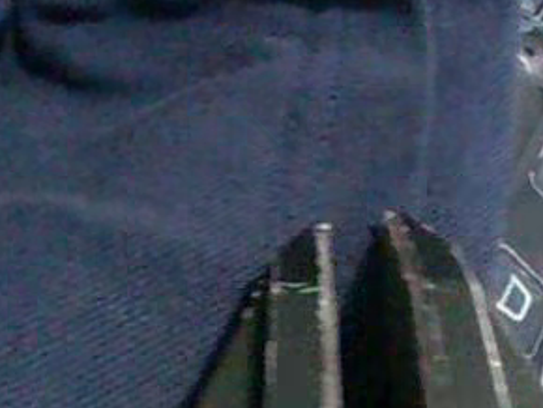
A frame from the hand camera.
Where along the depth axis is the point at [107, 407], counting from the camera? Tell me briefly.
The depth of the point at [107, 407] is 86 mm.
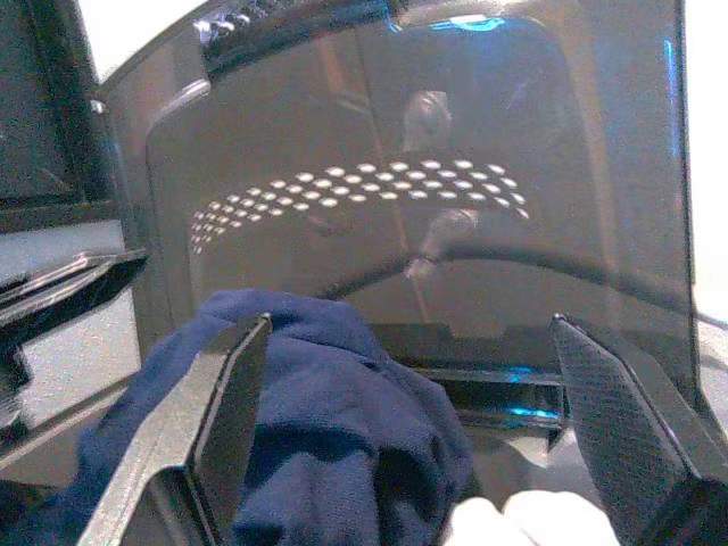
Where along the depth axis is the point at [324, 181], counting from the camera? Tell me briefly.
The depth of the point at [324, 181] is 341 mm.
